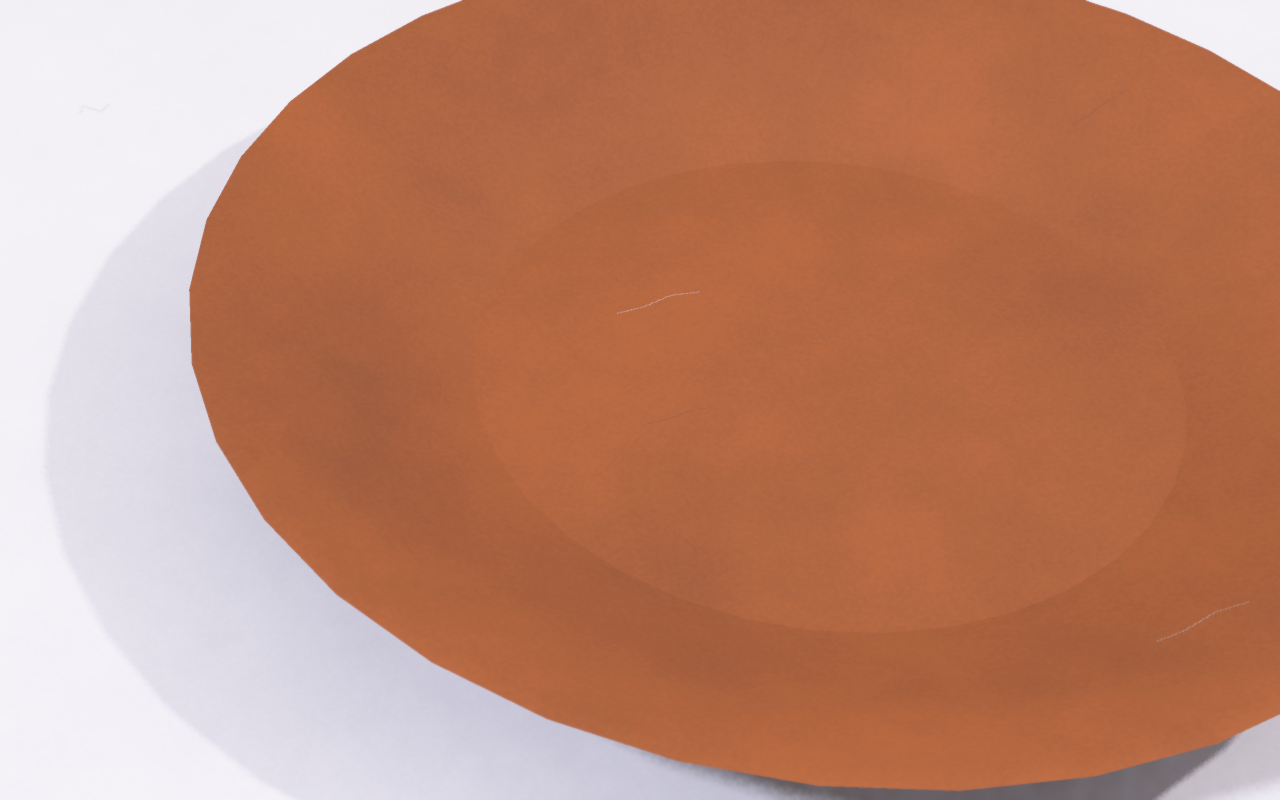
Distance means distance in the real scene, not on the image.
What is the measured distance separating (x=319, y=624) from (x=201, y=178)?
117 mm

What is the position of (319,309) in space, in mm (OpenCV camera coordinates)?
(-53, -15, 375)

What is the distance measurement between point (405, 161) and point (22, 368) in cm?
7.7

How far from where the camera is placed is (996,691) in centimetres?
32.3

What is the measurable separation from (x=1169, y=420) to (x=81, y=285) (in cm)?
19.1

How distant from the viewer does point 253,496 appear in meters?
0.329

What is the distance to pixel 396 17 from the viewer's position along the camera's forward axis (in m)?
0.470

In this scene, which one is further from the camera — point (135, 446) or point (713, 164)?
point (713, 164)

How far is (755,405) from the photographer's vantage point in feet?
1.241

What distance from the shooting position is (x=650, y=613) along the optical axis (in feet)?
1.109

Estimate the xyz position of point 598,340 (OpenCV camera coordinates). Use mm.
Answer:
(-7, -10, 389)

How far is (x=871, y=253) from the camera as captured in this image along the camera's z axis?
411 millimetres

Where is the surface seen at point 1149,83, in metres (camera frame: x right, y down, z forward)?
(0.097, -0.060, 0.430)

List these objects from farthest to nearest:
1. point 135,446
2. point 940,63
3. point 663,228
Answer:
point 940,63
point 663,228
point 135,446

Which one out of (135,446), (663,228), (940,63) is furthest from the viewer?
(940,63)

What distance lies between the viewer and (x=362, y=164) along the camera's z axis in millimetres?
402

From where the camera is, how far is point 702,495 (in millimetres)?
362

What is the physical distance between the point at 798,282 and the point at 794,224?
17 millimetres

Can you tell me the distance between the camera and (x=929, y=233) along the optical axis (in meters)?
0.416

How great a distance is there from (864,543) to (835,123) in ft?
0.363

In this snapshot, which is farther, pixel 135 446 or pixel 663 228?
pixel 663 228

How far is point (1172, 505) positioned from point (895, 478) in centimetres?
4.5
